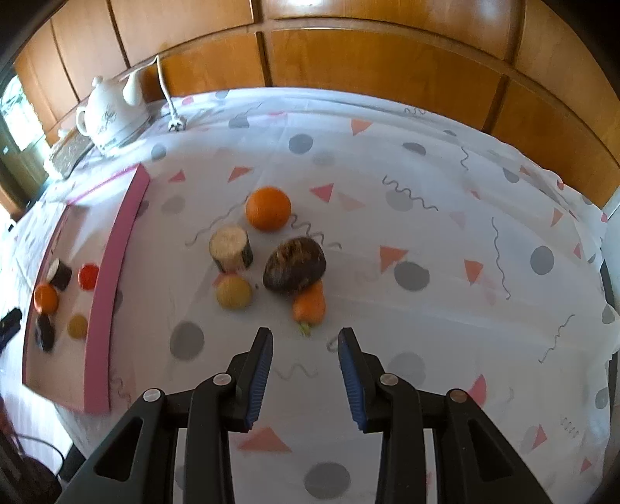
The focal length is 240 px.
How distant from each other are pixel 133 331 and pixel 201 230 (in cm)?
11.5

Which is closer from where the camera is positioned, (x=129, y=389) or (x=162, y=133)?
(x=129, y=389)

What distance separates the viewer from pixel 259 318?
17.0cm

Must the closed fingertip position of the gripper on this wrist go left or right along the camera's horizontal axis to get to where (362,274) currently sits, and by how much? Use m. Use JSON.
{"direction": "right", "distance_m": 0.044}

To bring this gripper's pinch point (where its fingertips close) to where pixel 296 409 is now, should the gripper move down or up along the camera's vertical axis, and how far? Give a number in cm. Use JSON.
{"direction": "down", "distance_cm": 5.5}

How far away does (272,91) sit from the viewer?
1.042ft

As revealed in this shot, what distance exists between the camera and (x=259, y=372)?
0.280 feet

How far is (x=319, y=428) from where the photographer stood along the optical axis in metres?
0.130

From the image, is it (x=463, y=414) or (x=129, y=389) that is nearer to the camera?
(x=463, y=414)

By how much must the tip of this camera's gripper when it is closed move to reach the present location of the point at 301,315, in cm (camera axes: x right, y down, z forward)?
(-0.4, -0.7, 2.7)

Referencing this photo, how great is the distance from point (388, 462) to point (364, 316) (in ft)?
0.421

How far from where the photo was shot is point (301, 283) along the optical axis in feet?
0.504

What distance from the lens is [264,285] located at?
17.1 cm

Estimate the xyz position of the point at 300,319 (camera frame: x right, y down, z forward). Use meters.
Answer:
(-0.003, 0.032, 0.157)

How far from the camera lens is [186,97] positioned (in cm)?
35.1

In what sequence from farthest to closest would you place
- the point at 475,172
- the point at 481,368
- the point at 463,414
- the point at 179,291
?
1. the point at 475,172
2. the point at 179,291
3. the point at 481,368
4. the point at 463,414

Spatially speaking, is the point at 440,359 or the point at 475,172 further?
the point at 475,172

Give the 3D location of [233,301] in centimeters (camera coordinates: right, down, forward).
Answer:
(-5.0, 2.2, 16.2)

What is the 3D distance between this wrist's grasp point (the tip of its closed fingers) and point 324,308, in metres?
0.036

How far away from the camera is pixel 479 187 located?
0.215m

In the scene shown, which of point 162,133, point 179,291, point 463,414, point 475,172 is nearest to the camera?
point 463,414

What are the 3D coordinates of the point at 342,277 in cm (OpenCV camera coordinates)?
(2.9, 0.5, 18.4)

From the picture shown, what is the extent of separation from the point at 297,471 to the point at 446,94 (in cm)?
47.2

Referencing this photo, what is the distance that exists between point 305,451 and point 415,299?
137 mm

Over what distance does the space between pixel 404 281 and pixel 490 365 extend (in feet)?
0.349

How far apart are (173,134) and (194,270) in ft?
0.783

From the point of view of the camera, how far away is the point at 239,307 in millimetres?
166
